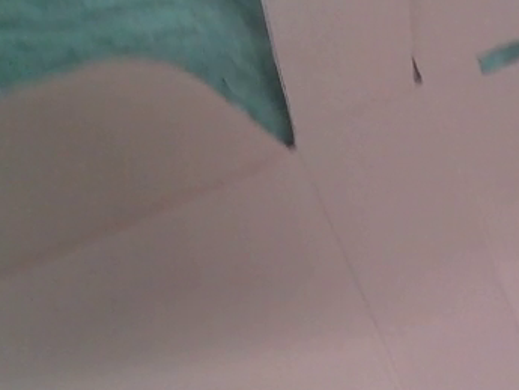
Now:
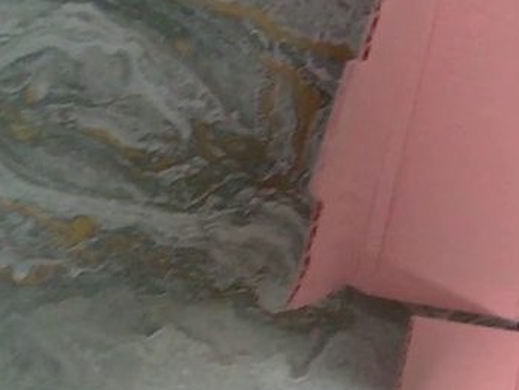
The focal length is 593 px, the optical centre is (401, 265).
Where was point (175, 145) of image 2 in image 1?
out of view
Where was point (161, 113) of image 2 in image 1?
out of view
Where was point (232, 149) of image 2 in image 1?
out of view
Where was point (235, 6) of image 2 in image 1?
out of view
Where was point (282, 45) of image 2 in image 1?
out of view
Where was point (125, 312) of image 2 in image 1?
out of view
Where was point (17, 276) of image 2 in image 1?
out of view
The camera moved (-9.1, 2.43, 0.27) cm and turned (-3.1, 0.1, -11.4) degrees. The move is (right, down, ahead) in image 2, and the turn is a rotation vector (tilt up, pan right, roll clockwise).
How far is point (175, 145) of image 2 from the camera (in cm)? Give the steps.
Match in image 1: out of view, so can't triangulate
Estimated depth ≈ 11.3 cm
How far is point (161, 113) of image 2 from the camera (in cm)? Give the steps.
Match in image 1: out of view, so can't triangulate
Estimated depth ≈ 11.1 cm
